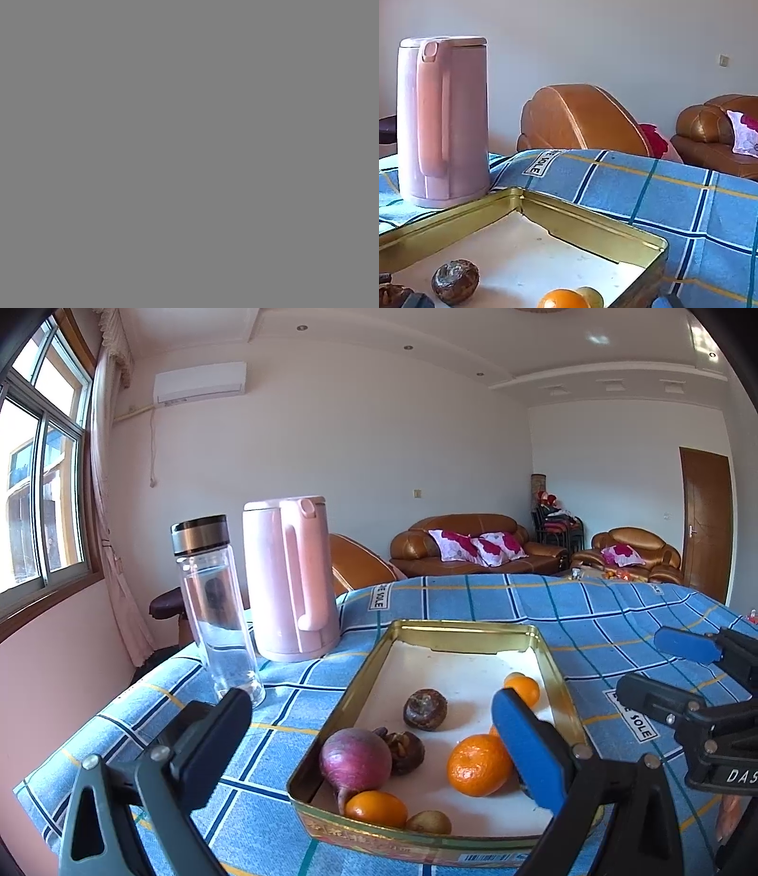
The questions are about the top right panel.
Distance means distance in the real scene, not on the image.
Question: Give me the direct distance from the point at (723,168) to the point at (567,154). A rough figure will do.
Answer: That's roughly 72 inches.

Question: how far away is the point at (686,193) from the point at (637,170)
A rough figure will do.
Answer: 3 inches or so.

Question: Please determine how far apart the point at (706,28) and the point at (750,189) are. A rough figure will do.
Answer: Estimated: 104 inches.

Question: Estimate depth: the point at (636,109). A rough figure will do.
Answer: About 107 inches from the camera.

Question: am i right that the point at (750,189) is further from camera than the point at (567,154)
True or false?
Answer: false

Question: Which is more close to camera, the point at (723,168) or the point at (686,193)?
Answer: The point at (686,193) is nearer.

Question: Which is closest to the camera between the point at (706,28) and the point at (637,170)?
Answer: The point at (637,170) is the nearer one.

